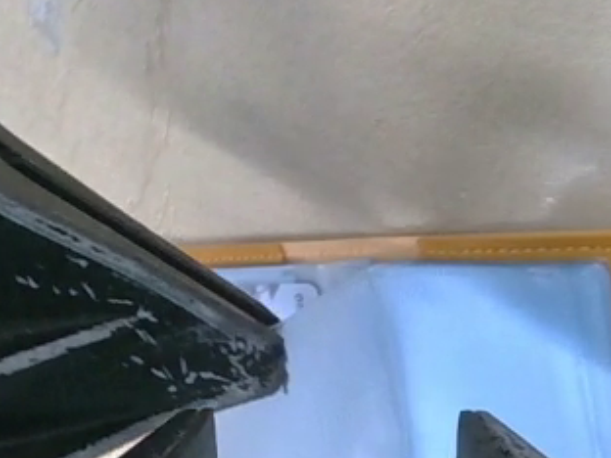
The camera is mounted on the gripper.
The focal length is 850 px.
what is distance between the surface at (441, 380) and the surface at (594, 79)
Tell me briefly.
Looks like 3 inches.
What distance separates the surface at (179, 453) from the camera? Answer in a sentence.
It's about 5 inches away.
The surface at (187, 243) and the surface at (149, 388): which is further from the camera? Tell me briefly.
Looks like the surface at (187, 243).
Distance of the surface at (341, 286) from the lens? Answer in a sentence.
It's roughly 8 inches from the lens.
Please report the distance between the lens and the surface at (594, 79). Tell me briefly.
About 6 inches.
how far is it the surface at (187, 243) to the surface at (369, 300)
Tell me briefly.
Estimated: 3 inches.
